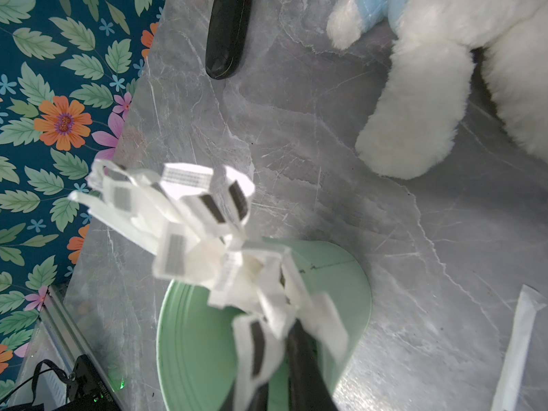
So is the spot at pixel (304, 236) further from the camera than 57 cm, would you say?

no

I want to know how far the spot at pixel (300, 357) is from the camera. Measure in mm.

About 72 mm.

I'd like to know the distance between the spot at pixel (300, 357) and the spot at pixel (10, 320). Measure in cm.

Roughly 77.2 cm in a straight line.

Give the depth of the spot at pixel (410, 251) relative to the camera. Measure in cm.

The spot at pixel (410, 251) sits about 21.8 cm away.

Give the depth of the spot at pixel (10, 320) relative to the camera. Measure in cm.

It's roughly 51.8 cm from the lens.

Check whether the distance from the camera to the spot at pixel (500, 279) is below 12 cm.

no

